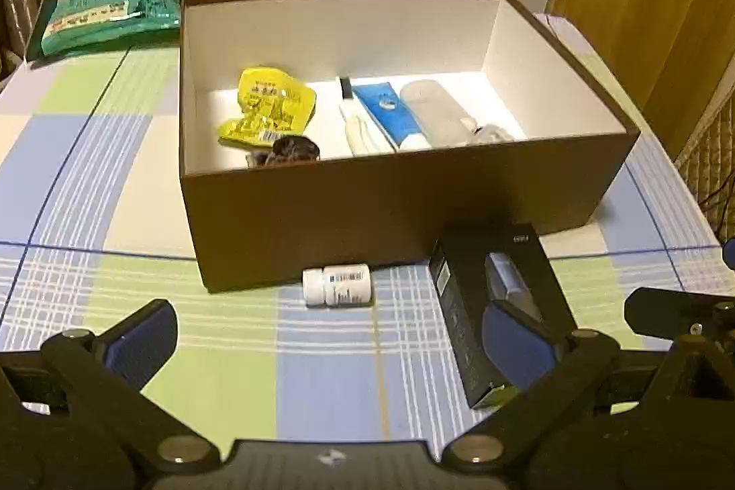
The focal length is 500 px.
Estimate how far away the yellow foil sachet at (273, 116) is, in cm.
50.0
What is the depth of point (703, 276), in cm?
38.7
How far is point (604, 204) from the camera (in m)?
0.446
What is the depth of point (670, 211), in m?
0.444
